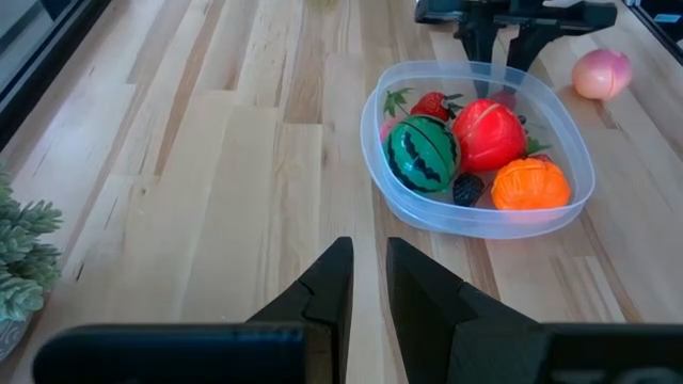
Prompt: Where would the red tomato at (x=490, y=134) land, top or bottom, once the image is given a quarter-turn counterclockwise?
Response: Top.

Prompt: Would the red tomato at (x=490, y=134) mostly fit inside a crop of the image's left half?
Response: No.

